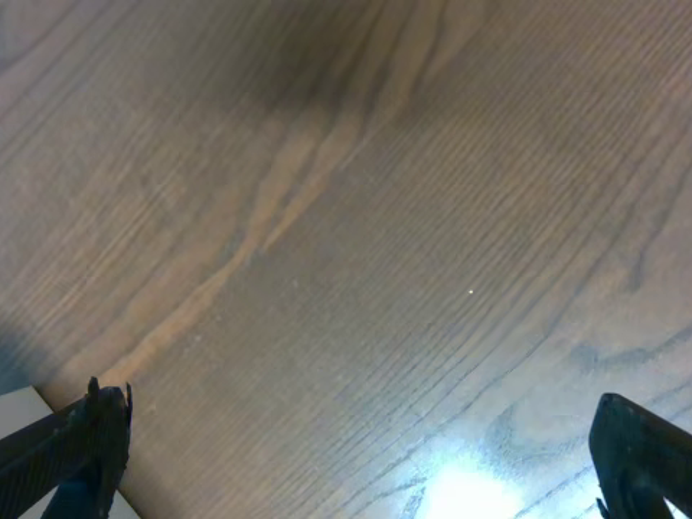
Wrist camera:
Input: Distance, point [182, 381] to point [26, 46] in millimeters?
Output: 279 millimeters
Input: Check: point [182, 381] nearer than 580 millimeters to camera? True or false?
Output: True
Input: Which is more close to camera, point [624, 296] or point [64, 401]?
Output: Point [624, 296]
